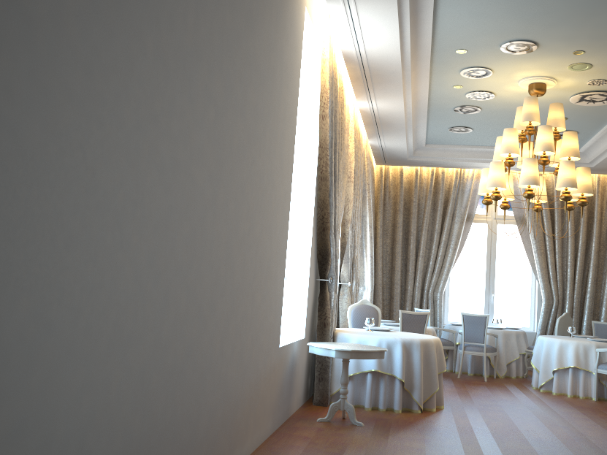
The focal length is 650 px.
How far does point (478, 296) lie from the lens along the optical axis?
19824mm

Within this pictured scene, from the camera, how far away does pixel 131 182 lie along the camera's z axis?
2.77m

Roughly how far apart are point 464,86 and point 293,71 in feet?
13.2

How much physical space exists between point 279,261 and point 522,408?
435cm

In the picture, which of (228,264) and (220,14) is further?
(228,264)

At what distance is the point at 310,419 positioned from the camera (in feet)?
21.8

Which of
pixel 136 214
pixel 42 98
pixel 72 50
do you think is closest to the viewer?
pixel 42 98

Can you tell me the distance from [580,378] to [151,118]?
862cm

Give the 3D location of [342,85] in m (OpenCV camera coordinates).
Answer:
(0.50, -1.84, 8.36)

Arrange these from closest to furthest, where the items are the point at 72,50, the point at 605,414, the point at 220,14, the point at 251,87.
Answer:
the point at 72,50 → the point at 220,14 → the point at 251,87 → the point at 605,414

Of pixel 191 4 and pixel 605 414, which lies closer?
pixel 191 4

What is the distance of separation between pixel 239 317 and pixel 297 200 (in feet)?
10.2

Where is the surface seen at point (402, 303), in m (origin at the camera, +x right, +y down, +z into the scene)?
(2.09, 1.60, 13.62)

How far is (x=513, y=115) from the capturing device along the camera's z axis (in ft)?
33.7

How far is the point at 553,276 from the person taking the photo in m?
12.9

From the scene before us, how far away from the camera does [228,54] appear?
398cm

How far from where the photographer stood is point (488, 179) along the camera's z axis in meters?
8.30

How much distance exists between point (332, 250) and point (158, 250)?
15.7 ft

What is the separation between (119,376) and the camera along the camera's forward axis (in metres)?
2.77

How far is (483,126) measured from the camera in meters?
11.1

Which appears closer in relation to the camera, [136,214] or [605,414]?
[136,214]

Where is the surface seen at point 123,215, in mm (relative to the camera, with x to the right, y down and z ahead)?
(-747, -52, 2710)

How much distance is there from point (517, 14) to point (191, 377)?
5.18 meters
